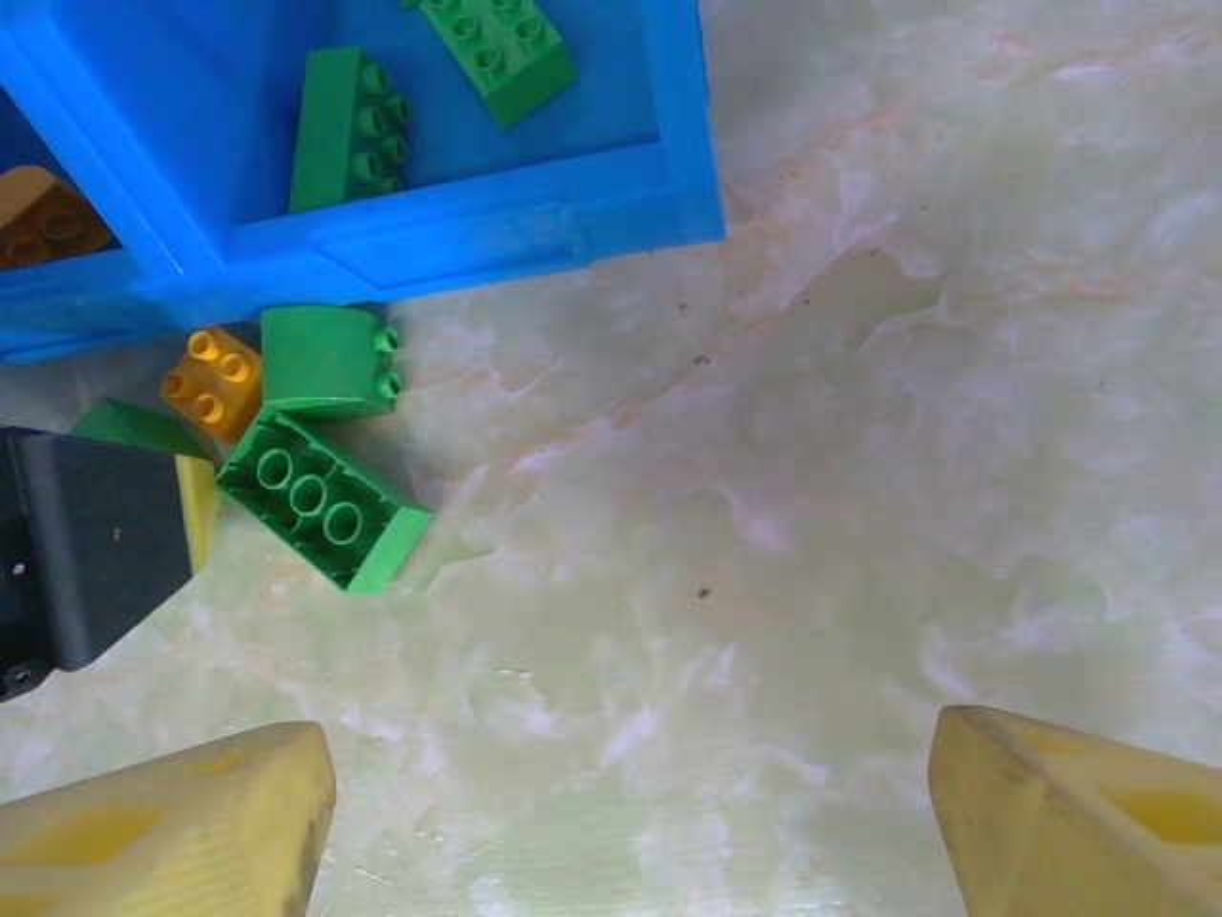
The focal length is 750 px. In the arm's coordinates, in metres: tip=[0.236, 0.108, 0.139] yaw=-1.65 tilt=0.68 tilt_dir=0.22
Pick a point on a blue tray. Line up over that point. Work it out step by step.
Blue tray: at (163, 104)
Going straight down, the gripper lands at: (734, 674)
Gap right in the picture ≈ -0.132 m
Gap up in the picture ≈ 0.151 m
Picture right, in the arm's axes = (cos(yaw), sin(yaw)) = (cos(-1.65), sin(-1.65)) = (-0.079, -0.997)
Picture up, in the arm's axes = (-sin(yaw), cos(yaw)) = (0.997, -0.079)
Move = gap right × picture right + gap up × picture up = -0.132 × (-0.079, -0.997) + 0.151 × (0.997, -0.079) = (0.161, 0.120) m
New position = tip + move = (0.236, 0.108) + (0.161, 0.120) = (0.397, 0.228) m
Distance to move = √(0.161² + 0.120²) = 0.201 m
Lined up before the move (within 0.02 m)? 0.201 ≥ 0.02, so no
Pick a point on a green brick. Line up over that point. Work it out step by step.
Green brick: at (329, 354)
Going straight down, the gripper lands at: (734, 674)
Gap right in the picture ≈ -0.120 m
Gap up in the picture ≈ 0.101 m
Picture right, in the arm's axes = (cos(yaw), sin(yaw)) = (cos(-1.65), sin(-1.65)) = (-0.079, -0.997)
Picture up, in the arm's axes = (-sin(yaw), cos(yaw)) = (0.997, -0.079)
Move = gap right × picture right + gap up × picture up = -0.120 × (-0.079, -0.997) + 0.101 × (0.997, -0.079) = (0.110, 0.112) m
New position = tip + move = (0.236, 0.108) + (0.110, 0.112) = (0.346, 0.220) m
Distance to move = √(0.110² + 0.112²) = 0.157 m
Lined up before the move (within 0.02 m)? 0.157 ≥ 0.02, so no
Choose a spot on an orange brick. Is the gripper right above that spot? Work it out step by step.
Orange brick: at (214, 386)
Going straight down, the gripper lands at: (734, 674)
Gap right in the picture ≈ -0.167 m
Gap up in the picture ≈ 0.095 m
Picture right, in the arm's axes = (cos(yaw), sin(yaw)) = (cos(-1.65), sin(-1.65)) = (-0.079, -0.997)
Picture up, in the arm's axes = (-sin(yaw), cos(yaw)) = (0.997, -0.079)
Move = gap right × picture right + gap up × picture up = -0.167 × (-0.079, -0.997) + 0.095 × (0.997, -0.079) = (0.108, 0.159) m
New position = tip + move = (0.236, 0.108) + (0.108, 0.159) = (0.344, 0.267) m
Distance to move = √(0.108² + 0.159²) = 0.192 m
Lined up (within 0.02 m)? 0.192 ≥ 0.02, so no
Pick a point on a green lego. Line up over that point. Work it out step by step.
Green lego: at (350, 128)
Going straight down, the gripper lands at: (734, 674)
Gap right in the picture ≈ -0.109 m
Gap up in the picture ≈ 0.171 m
Picture right, in the arm's axes = (cos(yaw), sin(yaw)) = (cos(-1.65), sin(-1.65)) = (-0.079, -0.997)
Picture up, in the arm's axes = (-sin(yaw), cos(yaw)) = (0.997, -0.079)
Move = gap right × picture right + gap up × picture up = -0.109 × (-0.079, -0.997) + 0.171 × (0.997, -0.079) = (0.179, 0.095) m
New position = tip + move = (0.236, 0.108) + (0.179, 0.095) = (0.415, 0.203) m
Distance to move = √(0.179² + 0.095²) = 0.203 m
Lined up before the move (within 0.02 m)? 0.203 ≥ 0.02, so no
